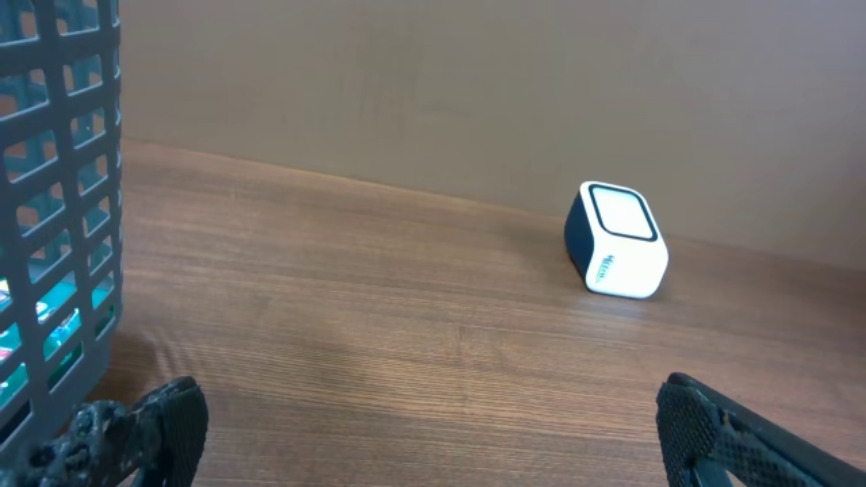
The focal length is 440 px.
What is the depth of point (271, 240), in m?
0.448
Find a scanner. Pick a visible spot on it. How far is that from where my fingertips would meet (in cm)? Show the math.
Where the fingertips would meet: at (430, 400), depth ≈ 9.5 cm
Scanner: at (619, 240), depth ≈ 47.1 cm
Forward = object depth - fingertip depth = 47.1 - 9.5 = 37.6 cm
Right of the fingertips ≈ 19.9 cm
Down from the fingertips ≈ -3.9 cm
Straight-line distance = √(forward² + right² + down²) = √(37.6² + 19.9² + (-3.9)²) = 42.7 cm
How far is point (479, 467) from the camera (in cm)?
27.7
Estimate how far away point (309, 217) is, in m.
0.502
